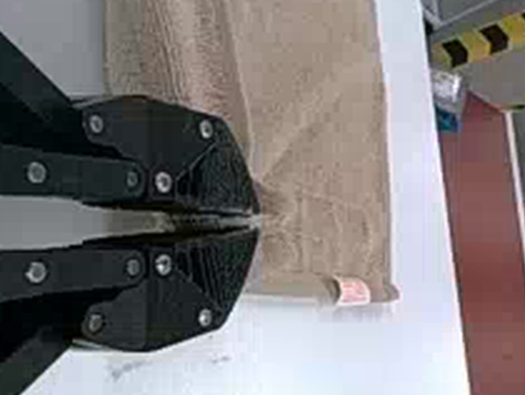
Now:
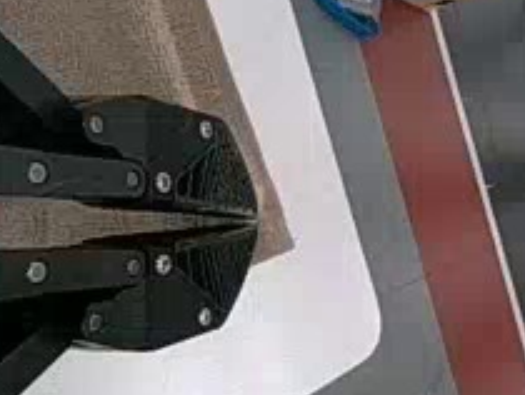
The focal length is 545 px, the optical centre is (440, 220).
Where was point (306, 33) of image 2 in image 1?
hidden
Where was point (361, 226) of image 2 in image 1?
hidden
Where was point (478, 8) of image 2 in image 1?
out of view
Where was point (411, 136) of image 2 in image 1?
[472, 228]
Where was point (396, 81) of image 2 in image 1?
[465, 173]
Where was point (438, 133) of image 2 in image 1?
[497, 228]
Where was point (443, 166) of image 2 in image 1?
[497, 261]
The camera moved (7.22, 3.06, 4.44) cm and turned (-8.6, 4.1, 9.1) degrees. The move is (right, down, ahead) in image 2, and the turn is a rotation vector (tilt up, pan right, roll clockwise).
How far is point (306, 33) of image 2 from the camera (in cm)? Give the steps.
Same point in image 1: hidden, so can't triangulate
Depth by eye ≈ 190.2 cm
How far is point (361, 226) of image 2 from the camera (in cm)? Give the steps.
Same point in image 1: hidden, so can't triangulate
Depth by eye ≈ 190.0 cm
